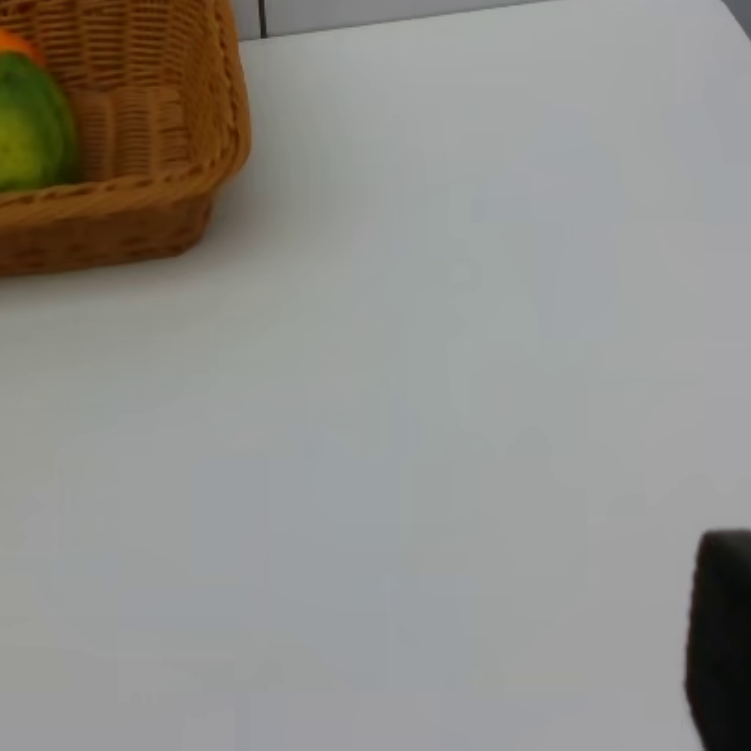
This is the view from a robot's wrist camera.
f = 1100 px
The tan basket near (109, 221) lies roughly 409 millimeters from the fingertips.
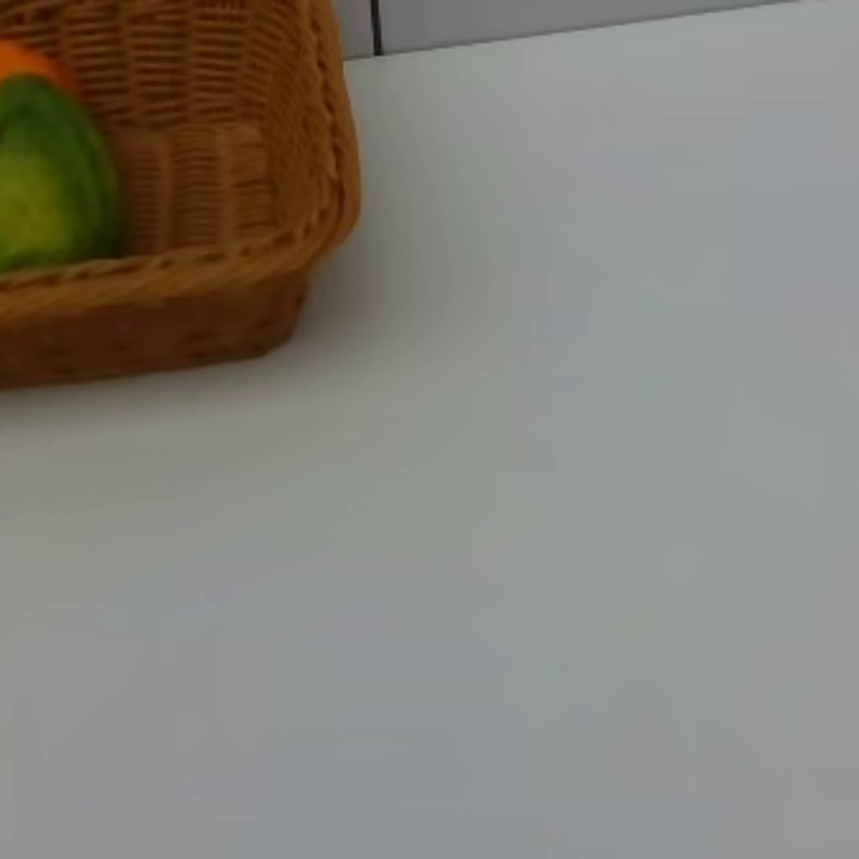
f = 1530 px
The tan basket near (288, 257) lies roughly 389 millimeters from the fingertips.
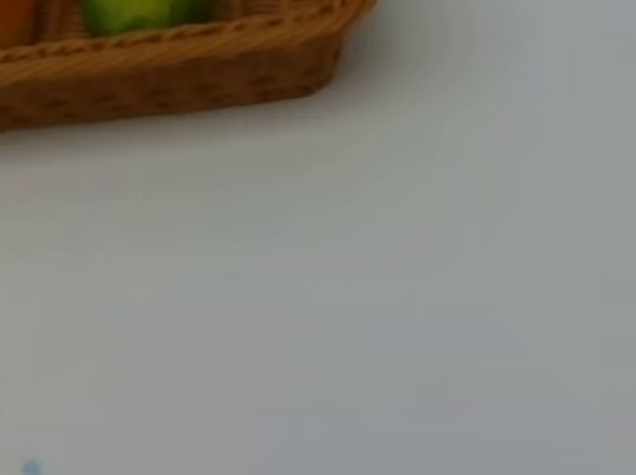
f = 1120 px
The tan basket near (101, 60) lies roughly 398 millimeters from the fingertips.
